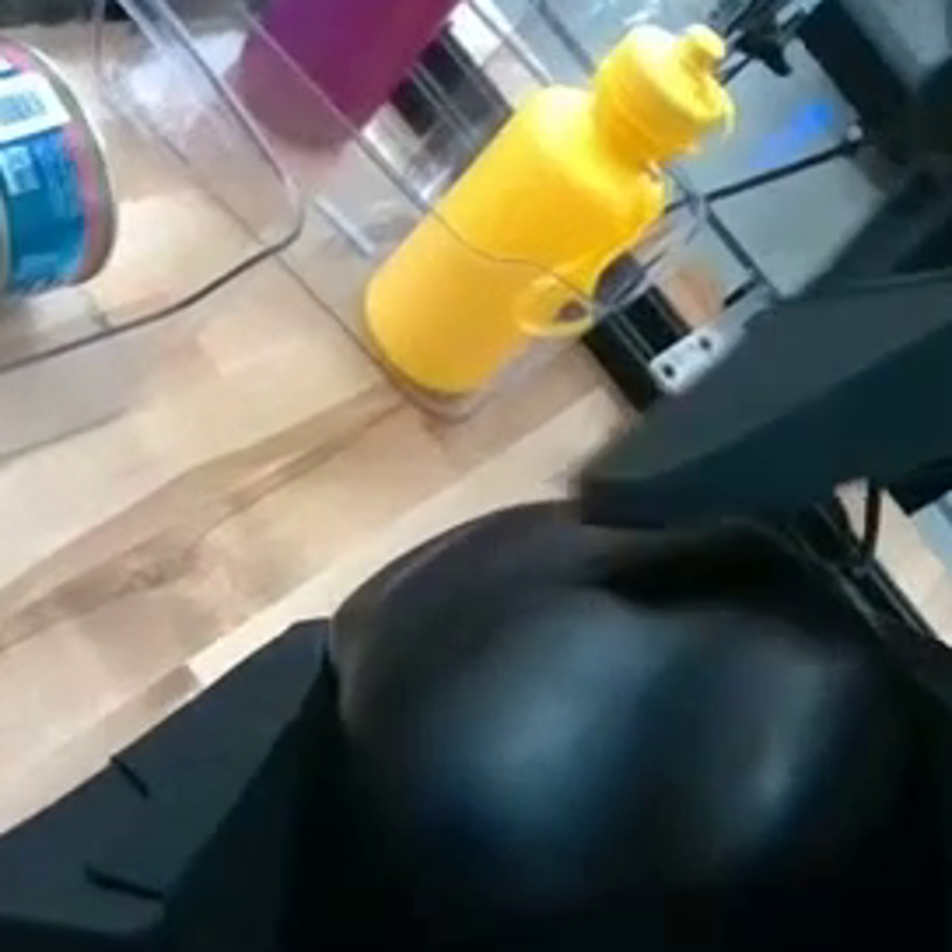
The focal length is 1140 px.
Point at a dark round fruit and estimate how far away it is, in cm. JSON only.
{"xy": [600, 754], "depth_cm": 7.8}
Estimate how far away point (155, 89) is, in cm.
52.1
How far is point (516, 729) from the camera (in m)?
0.079
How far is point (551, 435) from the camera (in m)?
0.571
